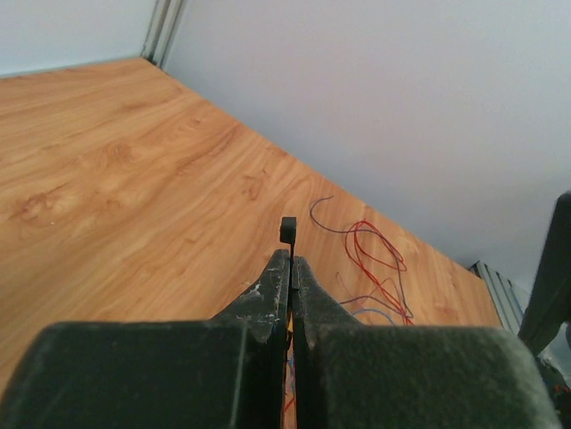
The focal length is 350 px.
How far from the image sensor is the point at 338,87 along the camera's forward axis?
0.59m

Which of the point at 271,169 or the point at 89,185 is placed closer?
the point at 89,185

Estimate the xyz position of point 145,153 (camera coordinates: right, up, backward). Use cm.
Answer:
(-16.5, 7.3, -39.4)

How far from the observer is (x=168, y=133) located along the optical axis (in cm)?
44.6

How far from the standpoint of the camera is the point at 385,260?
0.50 meters

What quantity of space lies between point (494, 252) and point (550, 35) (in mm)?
373

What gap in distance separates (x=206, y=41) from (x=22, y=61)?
0.29 metres

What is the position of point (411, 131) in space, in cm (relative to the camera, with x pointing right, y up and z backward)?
(20.6, 14.7, -59.4)

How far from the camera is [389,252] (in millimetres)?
517

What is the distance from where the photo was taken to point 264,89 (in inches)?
24.40

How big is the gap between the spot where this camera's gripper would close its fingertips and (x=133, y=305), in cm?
16.4

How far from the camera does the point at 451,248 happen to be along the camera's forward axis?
26.88 inches

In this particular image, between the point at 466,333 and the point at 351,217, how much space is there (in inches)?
20.01

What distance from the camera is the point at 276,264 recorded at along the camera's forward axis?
0.13 metres

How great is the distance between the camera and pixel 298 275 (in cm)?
11.6

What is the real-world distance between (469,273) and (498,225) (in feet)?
0.36

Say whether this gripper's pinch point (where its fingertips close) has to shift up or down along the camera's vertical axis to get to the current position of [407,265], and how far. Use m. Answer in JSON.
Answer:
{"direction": "down", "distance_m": 0.053}

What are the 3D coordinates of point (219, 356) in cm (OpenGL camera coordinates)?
(-0.7, -1.3, -3.3)

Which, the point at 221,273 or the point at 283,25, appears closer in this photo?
the point at 221,273

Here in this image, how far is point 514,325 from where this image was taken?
56.1cm

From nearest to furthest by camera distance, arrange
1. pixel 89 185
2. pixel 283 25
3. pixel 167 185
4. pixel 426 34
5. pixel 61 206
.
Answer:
pixel 61 206
pixel 89 185
pixel 167 185
pixel 426 34
pixel 283 25

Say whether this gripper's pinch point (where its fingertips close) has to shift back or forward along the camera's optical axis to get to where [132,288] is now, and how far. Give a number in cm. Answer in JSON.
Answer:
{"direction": "forward", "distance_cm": 11.6}

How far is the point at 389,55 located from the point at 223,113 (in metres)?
0.28

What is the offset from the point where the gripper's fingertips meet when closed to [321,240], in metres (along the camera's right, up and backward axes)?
(0.040, -0.011, -0.298)

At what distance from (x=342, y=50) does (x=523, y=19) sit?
257 mm

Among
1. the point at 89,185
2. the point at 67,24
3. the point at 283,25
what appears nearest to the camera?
the point at 89,185

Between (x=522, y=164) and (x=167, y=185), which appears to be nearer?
(x=167, y=185)
